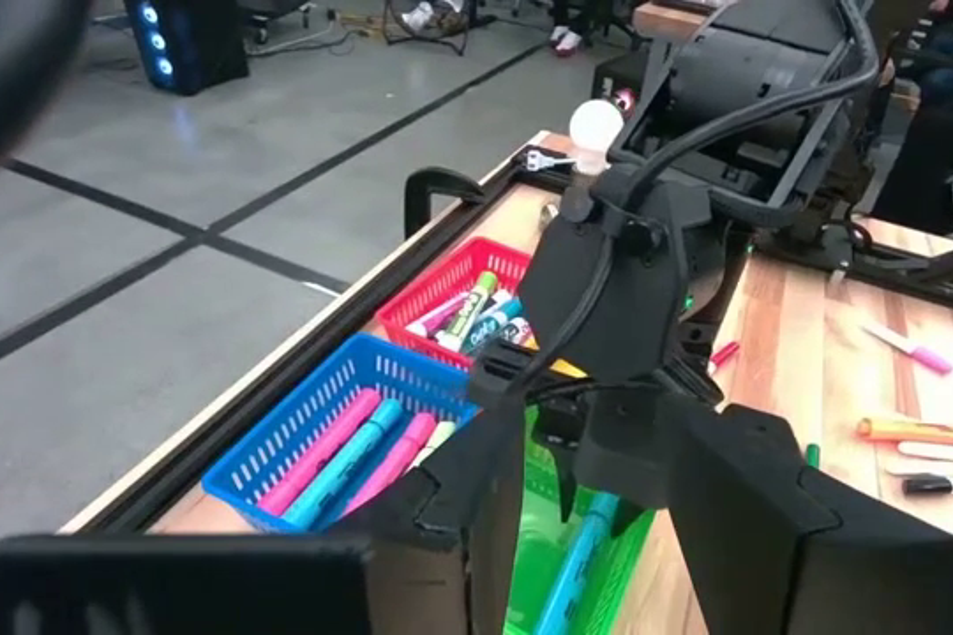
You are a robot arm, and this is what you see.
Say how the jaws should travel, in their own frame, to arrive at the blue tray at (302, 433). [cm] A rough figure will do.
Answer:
Head 18 centimetres to the left, 15 centimetres down and 25 centimetres forward.
